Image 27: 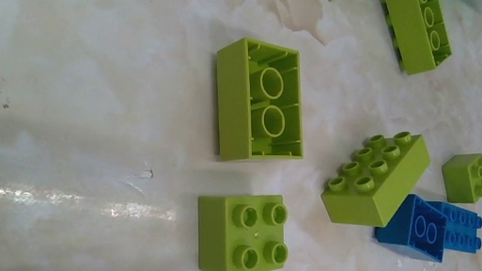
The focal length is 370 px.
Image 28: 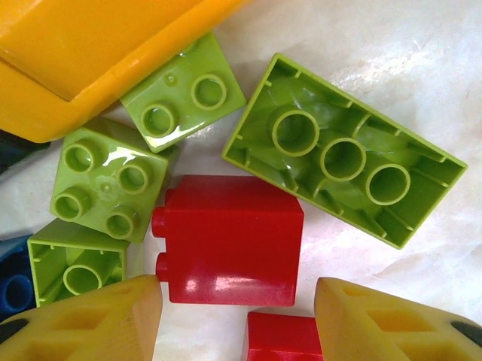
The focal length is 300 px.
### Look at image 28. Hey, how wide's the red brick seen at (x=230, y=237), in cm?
3.8

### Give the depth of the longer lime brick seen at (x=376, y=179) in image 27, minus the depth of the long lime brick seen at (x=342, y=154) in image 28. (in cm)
9.9

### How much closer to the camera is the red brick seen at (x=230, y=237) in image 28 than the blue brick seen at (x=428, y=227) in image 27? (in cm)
15.7

